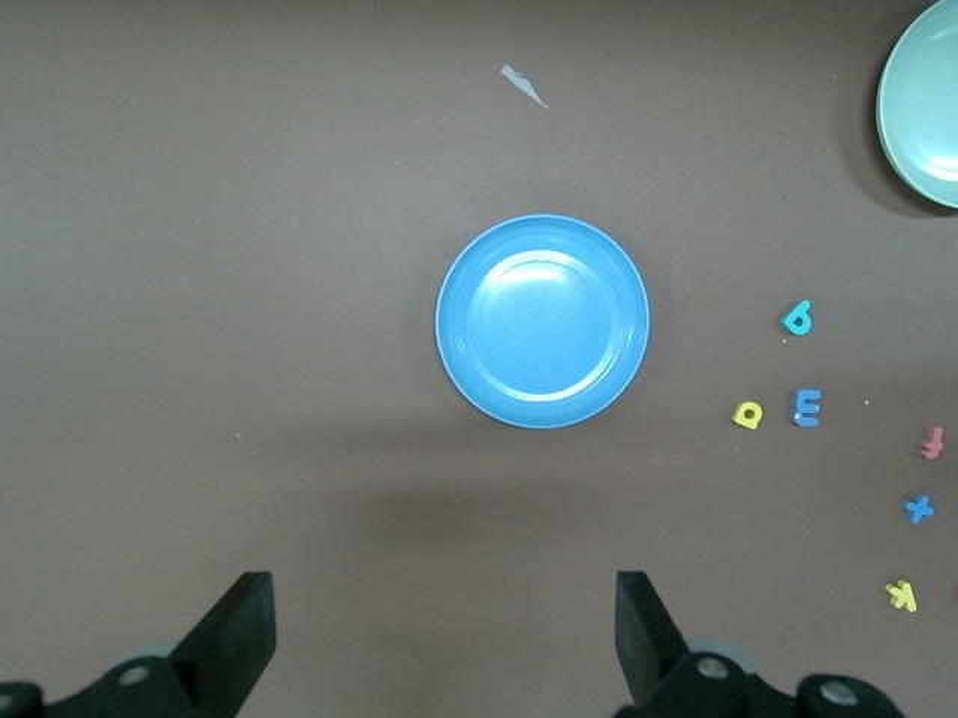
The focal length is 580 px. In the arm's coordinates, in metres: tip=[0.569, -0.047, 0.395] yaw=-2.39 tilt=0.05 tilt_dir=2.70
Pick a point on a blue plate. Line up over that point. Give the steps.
Blue plate: at (542, 320)
Spot straight below the gripper: (465, 377)
Offset right in the picture ≈ 0.075 m
Offset up in the picture ≈ 0.051 m
Picture right, in the arm's axes = (cos(yaw), sin(yaw)) = (cos(-2.39), sin(-2.39)) = (-0.731, -0.683)
Picture up, in the arm's axes = (-sin(yaw), cos(yaw)) = (0.683, -0.731)
Move = offset right × picture right + offset up × picture up = 0.075 × (-0.731, -0.683) + 0.051 × (0.683, -0.731) = (-0.020, -0.089) m
Goal = tip + move = (0.569, -0.047) + (-0.020, -0.089) = (0.549, -0.136) m
Distance to move = √((-0.020)² + (-0.089)²) = 0.091 m
Lined up before the move (within 0.02 m)? 0.091 ≥ 0.02, so no
